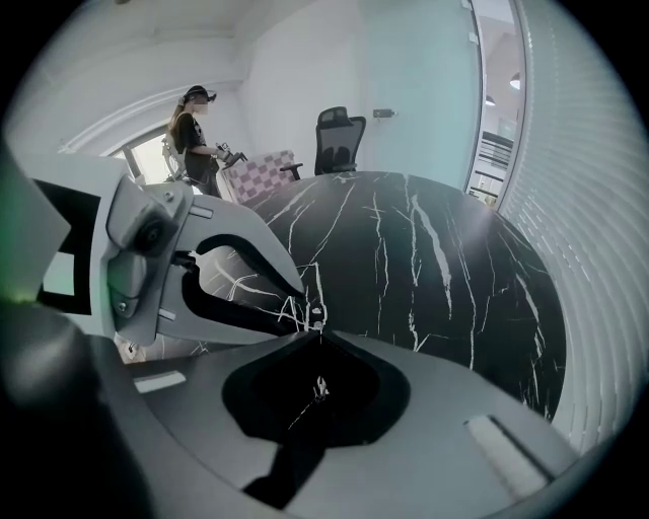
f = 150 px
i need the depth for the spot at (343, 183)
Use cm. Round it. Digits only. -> 45
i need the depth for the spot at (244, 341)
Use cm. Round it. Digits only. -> 10
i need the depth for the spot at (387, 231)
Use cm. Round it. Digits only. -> 25
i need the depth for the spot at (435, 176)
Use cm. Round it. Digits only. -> 116
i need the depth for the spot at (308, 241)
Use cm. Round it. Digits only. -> 26
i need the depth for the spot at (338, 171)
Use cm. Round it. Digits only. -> 97
